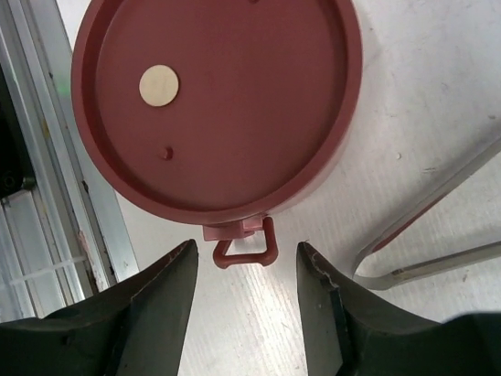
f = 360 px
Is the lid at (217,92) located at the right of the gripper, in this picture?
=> no
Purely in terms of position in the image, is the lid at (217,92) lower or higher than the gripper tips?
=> higher
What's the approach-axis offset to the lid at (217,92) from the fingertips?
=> 7.5 cm
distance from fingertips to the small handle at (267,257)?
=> 5.5 cm
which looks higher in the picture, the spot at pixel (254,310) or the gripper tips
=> the gripper tips
